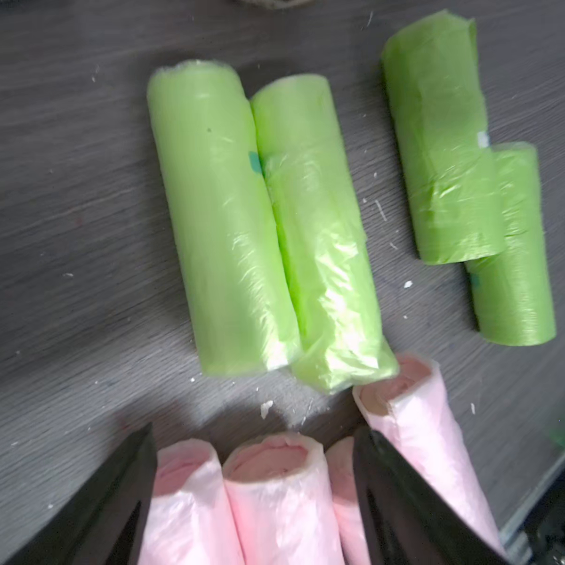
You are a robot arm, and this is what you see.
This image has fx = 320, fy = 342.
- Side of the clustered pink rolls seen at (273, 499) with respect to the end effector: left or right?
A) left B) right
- B)
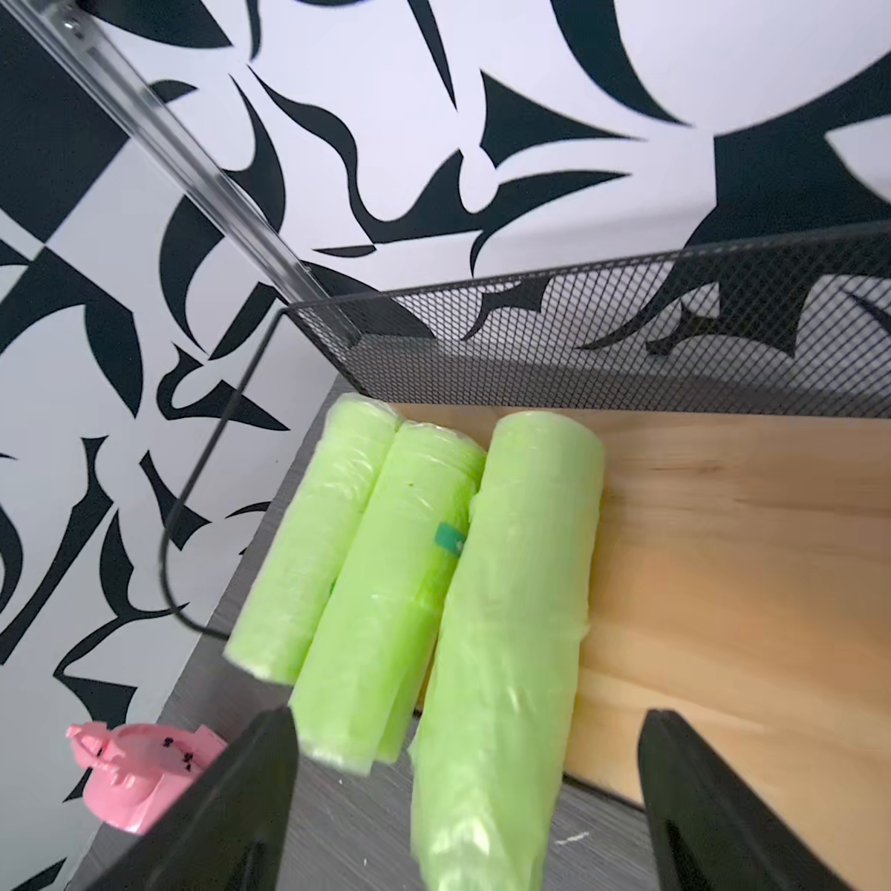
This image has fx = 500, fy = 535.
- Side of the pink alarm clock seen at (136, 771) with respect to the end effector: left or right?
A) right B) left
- B)
